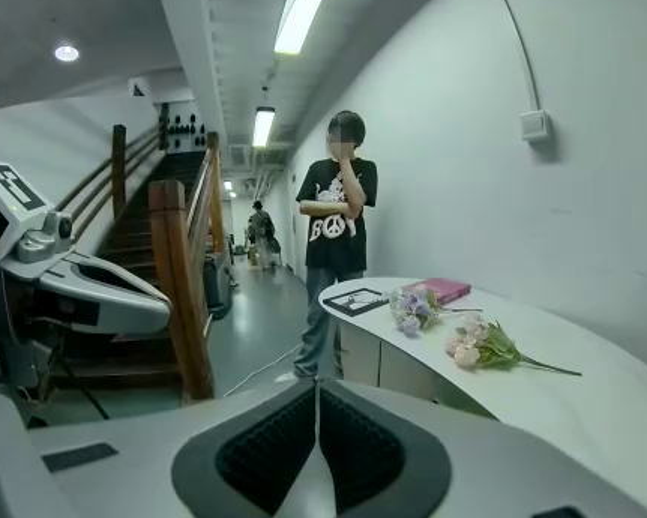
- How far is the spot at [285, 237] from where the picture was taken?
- 15.3 feet.
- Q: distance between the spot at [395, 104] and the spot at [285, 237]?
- 12.2 feet.
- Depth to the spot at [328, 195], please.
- 4.0 feet.
